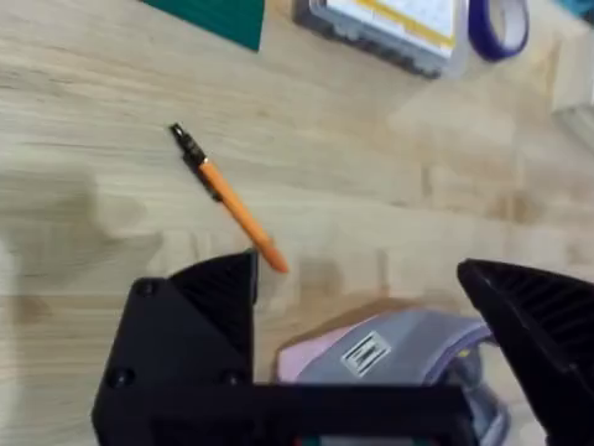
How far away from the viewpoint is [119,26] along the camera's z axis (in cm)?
29.6

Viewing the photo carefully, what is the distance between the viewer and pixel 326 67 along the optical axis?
16.13 inches

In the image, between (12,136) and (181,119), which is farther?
(181,119)

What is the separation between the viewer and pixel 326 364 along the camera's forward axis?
1.152 feet

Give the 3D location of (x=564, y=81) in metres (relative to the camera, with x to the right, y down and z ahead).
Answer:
(0.372, -0.198, 0.666)

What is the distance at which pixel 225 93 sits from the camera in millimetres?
346

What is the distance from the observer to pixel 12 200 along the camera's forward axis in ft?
0.837

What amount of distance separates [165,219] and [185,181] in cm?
3.2

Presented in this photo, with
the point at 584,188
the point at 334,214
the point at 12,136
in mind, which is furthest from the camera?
the point at 584,188

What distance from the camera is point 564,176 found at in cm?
69.5

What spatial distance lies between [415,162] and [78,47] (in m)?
0.338

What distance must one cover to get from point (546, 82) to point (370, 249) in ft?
1.350

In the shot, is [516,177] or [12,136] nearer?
[12,136]

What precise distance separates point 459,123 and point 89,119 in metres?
0.408

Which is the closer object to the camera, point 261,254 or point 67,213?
point 67,213

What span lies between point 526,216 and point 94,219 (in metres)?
0.554

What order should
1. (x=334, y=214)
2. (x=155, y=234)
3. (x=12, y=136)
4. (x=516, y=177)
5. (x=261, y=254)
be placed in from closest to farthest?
(x=12, y=136) → (x=155, y=234) → (x=261, y=254) → (x=334, y=214) → (x=516, y=177)

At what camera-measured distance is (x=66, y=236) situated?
0.897 ft

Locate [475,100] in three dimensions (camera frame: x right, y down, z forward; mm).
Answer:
(210, -144, 555)

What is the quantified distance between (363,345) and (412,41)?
0.904ft

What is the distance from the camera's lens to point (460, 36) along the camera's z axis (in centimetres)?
53.4

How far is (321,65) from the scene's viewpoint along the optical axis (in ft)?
1.331

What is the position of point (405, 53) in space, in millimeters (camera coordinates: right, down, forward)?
(102, -161, 442)
